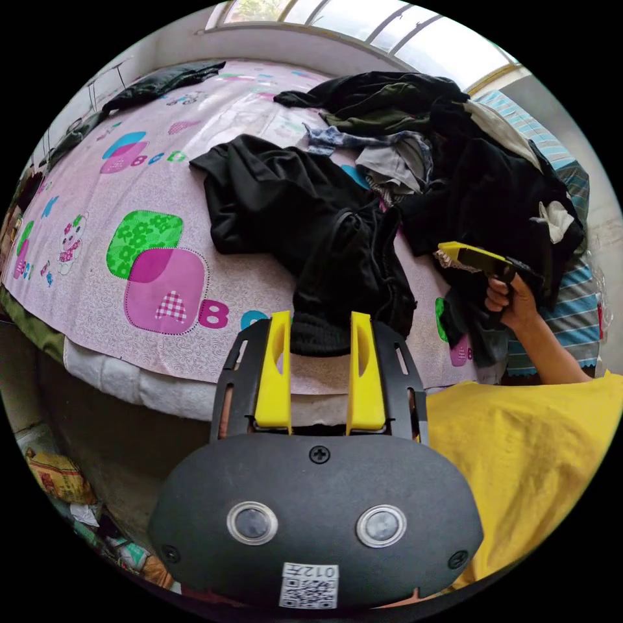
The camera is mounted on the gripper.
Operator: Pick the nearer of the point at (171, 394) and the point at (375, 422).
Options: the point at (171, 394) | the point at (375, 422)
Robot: the point at (375, 422)
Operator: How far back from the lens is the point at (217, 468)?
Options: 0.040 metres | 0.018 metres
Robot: 0.040 metres
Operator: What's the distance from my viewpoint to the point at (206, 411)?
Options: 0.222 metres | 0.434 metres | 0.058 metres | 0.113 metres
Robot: 0.222 metres
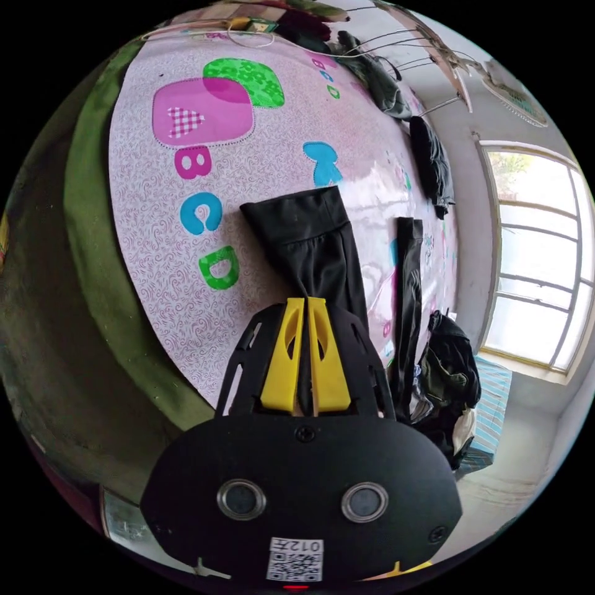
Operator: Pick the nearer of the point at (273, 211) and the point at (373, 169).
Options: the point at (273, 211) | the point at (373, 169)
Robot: the point at (273, 211)
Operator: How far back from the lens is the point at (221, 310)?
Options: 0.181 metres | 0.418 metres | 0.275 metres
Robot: 0.181 metres
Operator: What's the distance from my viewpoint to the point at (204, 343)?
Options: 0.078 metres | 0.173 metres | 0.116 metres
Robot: 0.173 metres
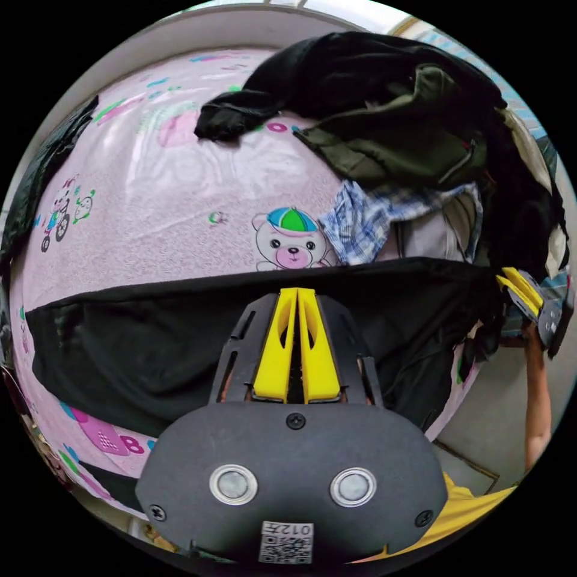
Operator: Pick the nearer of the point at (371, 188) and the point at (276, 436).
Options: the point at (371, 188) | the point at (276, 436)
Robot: the point at (276, 436)
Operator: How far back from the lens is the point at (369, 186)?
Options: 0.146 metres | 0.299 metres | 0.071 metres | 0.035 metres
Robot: 0.299 metres
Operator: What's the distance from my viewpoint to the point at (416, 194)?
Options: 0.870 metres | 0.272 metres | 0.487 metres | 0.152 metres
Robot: 0.272 metres
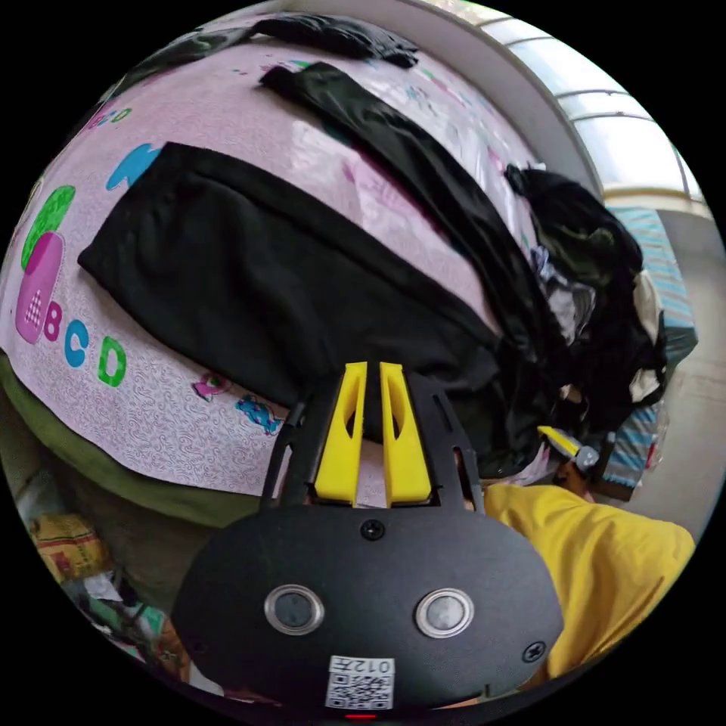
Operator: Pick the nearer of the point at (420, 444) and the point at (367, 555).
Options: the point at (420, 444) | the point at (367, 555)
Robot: the point at (367, 555)
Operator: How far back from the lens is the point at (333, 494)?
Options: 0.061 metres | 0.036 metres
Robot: 0.061 metres
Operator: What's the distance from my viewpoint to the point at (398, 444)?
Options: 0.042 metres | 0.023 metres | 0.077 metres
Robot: 0.077 metres
